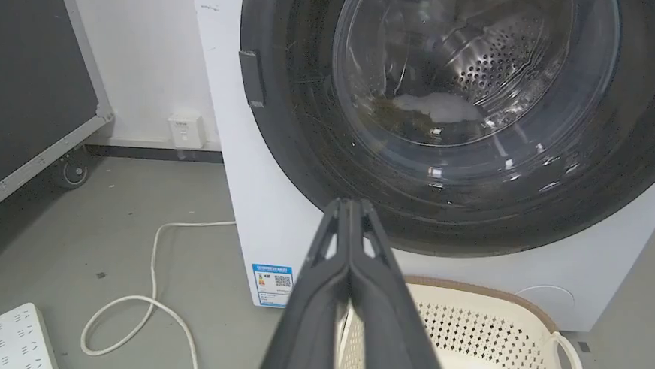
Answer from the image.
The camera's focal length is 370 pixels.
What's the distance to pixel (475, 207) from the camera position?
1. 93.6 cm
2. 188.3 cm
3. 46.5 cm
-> 3.
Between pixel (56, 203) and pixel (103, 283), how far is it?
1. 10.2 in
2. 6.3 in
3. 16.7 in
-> 3.
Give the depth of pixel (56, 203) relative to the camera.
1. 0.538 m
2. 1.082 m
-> 2.
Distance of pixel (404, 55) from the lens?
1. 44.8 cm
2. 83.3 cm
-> 1.
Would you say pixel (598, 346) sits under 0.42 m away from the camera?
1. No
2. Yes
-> 1.
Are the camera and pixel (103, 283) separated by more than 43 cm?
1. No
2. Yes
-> 2.
